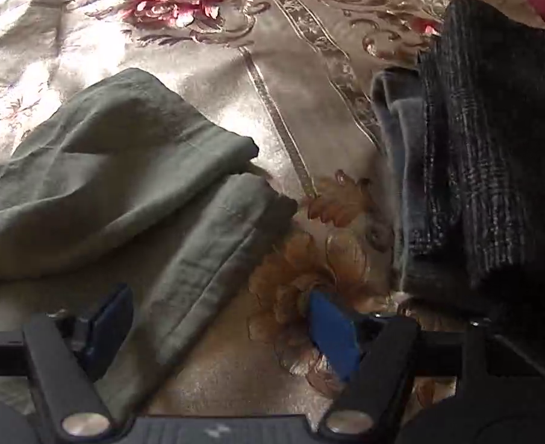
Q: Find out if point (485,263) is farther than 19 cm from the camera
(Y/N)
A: N.
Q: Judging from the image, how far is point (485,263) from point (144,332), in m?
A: 0.11 m.
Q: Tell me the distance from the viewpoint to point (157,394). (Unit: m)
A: 0.14 m.
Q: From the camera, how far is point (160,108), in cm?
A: 18 cm.
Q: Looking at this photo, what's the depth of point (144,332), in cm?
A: 15 cm.
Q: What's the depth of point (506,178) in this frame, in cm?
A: 13 cm.
